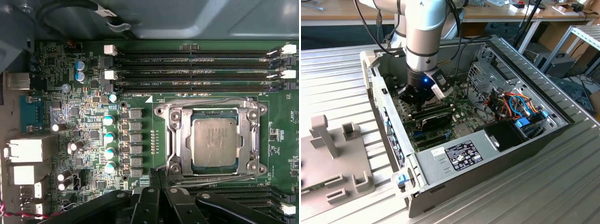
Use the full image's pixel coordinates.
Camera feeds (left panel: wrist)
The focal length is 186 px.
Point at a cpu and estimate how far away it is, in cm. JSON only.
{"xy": [214, 142], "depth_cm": 16.3}
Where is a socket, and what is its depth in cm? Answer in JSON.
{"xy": [173, 140], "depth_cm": 16.4}
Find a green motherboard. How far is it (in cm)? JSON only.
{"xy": [89, 117], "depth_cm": 16.6}
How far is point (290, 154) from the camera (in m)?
0.174
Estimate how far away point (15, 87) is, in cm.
13.8
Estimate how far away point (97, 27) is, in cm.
14.5
